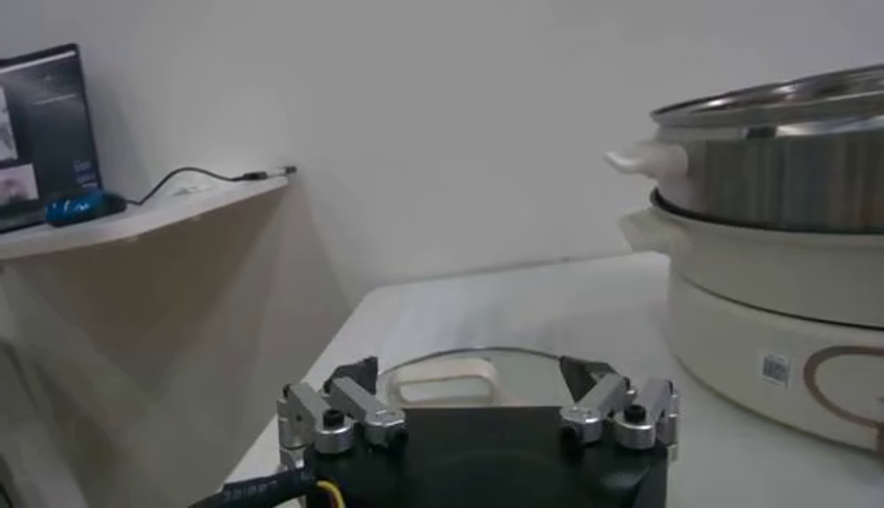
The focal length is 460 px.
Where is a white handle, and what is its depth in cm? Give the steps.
Position in the image: (655, 159)
Endpoints: (605, 160), (687, 160)
Span in the image = 687 - 605 = 82 px
True span: about 6.0 cm
Distance = focal length * true span / span in the image = 460 * 6.0 / 82 = 33.7 cm
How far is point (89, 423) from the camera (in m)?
0.949
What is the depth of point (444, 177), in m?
0.700
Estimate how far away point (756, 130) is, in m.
0.263
